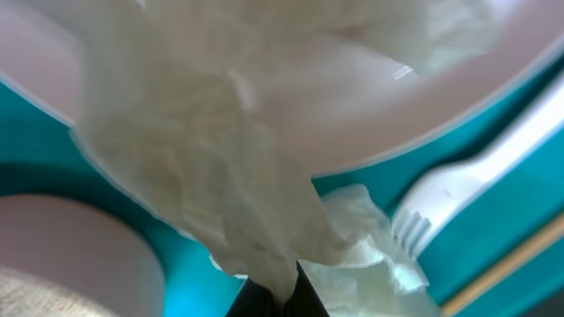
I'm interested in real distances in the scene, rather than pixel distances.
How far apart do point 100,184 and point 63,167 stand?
0.02 m

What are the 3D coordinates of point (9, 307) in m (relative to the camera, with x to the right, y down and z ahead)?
(-0.126, 0.069, 0.143)

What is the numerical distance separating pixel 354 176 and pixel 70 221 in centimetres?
11.6

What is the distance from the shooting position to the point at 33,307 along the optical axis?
0.472 feet

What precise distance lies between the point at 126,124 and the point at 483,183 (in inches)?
5.12

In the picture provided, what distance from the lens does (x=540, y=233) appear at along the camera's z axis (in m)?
0.15

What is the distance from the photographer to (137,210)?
145 mm

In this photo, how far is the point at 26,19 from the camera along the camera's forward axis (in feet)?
0.29

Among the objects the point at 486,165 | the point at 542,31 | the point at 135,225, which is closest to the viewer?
the point at 542,31

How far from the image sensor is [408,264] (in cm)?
13.4

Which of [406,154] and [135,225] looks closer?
[406,154]

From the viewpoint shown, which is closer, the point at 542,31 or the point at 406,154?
the point at 542,31

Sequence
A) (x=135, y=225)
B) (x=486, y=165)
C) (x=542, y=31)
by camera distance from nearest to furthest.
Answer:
1. (x=542, y=31)
2. (x=486, y=165)
3. (x=135, y=225)

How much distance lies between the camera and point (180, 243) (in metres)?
0.16

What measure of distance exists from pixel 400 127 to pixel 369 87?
0.60 inches

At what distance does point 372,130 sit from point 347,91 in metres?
0.01

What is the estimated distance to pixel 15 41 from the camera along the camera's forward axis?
89 mm

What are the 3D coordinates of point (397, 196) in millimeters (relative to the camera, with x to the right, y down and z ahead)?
(49, 16, 136)

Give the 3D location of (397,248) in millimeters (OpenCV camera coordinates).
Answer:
(49, 39, 136)

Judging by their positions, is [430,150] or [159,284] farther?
[159,284]

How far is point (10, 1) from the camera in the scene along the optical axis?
0.290ft

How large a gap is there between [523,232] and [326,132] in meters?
0.12

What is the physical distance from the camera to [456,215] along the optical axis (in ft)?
0.47
